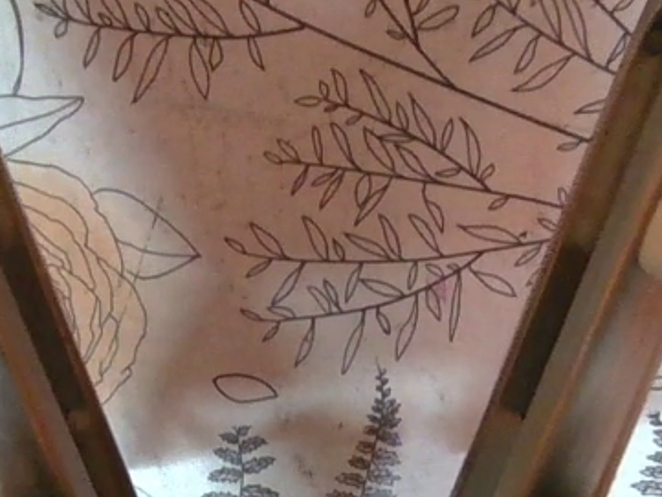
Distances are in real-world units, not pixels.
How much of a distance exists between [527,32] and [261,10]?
0.03m

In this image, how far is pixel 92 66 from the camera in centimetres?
9.0

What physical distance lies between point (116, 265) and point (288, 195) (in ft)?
0.08

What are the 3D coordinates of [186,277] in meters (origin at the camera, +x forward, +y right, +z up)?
(0.097, -0.020, -0.004)

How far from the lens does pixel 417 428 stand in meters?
0.11

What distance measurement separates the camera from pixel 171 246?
9.6 cm

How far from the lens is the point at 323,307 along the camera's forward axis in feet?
0.33

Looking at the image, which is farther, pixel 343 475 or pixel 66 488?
pixel 343 475

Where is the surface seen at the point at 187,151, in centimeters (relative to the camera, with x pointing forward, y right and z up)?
(9.3, -1.9, 1.3)

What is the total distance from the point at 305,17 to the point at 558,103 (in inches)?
1.37

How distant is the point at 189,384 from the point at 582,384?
2.26 inches

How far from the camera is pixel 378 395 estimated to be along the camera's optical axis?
0.10m

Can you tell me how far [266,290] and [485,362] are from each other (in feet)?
0.11

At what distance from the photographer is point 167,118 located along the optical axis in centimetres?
9.2

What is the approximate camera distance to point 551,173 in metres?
0.10

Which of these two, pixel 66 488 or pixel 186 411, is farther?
pixel 186 411

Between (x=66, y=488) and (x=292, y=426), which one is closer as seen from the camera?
(x=66, y=488)

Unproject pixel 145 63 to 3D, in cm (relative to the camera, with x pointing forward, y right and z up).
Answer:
(9.0, -2.3, 2.3)

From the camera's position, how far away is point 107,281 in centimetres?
9.6

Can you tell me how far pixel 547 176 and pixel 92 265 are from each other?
0.06 meters

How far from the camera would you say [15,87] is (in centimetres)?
8.9
